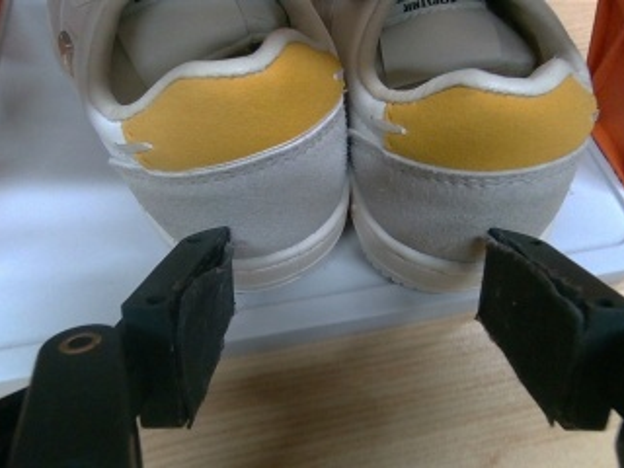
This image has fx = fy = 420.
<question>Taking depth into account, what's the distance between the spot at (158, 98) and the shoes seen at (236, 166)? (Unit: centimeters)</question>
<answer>It's about 1.9 centimeters.</answer>
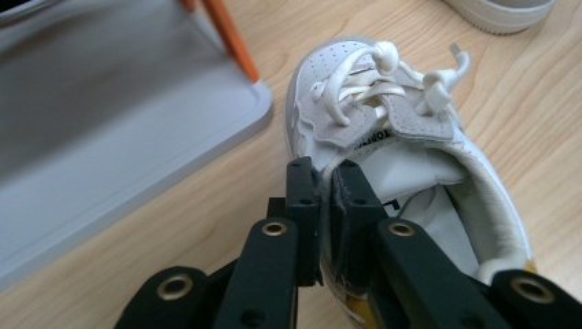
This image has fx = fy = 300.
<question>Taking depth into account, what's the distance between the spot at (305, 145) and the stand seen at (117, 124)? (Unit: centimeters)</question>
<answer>It's about 16.4 centimeters.</answer>
